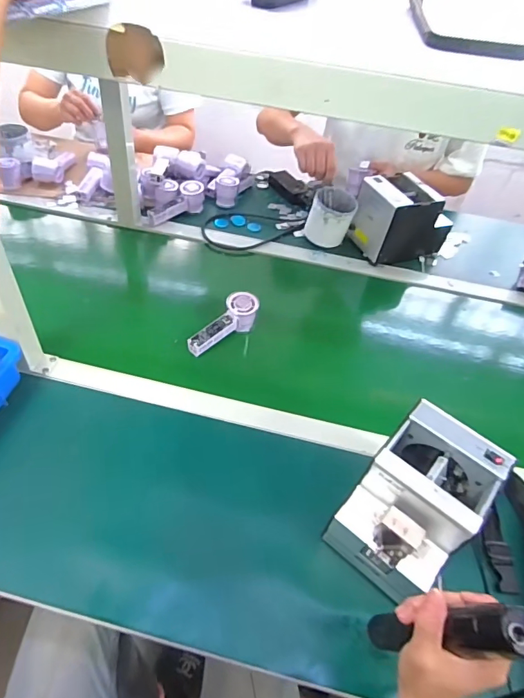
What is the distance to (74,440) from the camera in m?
0.70

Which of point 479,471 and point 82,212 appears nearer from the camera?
point 479,471

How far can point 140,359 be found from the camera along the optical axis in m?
1.21

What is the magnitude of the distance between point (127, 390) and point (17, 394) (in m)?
0.17

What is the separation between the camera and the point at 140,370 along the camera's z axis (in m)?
1.22

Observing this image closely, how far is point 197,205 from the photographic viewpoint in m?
1.09

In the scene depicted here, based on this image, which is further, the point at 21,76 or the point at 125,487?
the point at 21,76

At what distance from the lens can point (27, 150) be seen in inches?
43.63

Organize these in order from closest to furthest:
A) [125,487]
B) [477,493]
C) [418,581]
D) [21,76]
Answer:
[418,581] → [477,493] → [125,487] → [21,76]

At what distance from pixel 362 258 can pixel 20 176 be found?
0.87 meters

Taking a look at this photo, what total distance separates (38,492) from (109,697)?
1.005 feet

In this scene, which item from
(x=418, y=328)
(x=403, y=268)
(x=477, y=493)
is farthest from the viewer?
(x=418, y=328)

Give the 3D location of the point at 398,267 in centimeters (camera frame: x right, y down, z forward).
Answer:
(30.9, -18.7, 104.8)

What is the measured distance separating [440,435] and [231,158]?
37.10 inches

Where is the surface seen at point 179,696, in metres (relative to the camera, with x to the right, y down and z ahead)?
(-0.193, 0.797, 1.018)

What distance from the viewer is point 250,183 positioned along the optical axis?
1224 mm

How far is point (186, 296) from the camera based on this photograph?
4.071 ft

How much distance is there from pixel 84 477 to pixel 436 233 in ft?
2.91

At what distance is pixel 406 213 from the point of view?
0.95 metres

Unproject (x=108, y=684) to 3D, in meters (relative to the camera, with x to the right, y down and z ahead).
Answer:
(-0.223, 0.484, 0.634)

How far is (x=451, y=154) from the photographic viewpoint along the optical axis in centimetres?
122.0

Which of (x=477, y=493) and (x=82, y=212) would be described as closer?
(x=477, y=493)

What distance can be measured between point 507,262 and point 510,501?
1.05 meters
